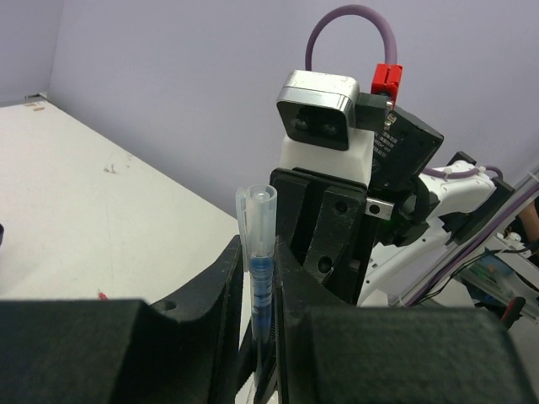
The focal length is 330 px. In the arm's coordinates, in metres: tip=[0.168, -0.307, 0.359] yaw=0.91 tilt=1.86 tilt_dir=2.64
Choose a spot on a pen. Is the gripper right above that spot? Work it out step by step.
Pen: at (259, 252)
Where the gripper would land: below the image
Gap right in the image: about -0.004 m
Gap up in the image: about -0.013 m (measured parallel to the ground, though from here the point appears above the landing spot)
Image right, in the arm's axes = (cos(yaw), sin(yaw)) = (cos(0.91), sin(0.91)) = (0.614, 0.790)
Image up, in the arm's axes = (-sin(yaw), cos(yaw)) = (-0.790, 0.614)
Move = gap right * image right + gap up * image up = -0.004 * (0.614, 0.790) + (-0.013) * (-0.790, 0.614) = (0.008, -0.011) m
Goal = tip + move = (0.168, -0.307) + (0.008, -0.011) = (0.176, -0.318) m
Length of the move = sqrt(0.008^2 + (-0.011)^2) = 0.014 m
Lined up (within 0.02 m)? 0.014 < 0.02, so yes
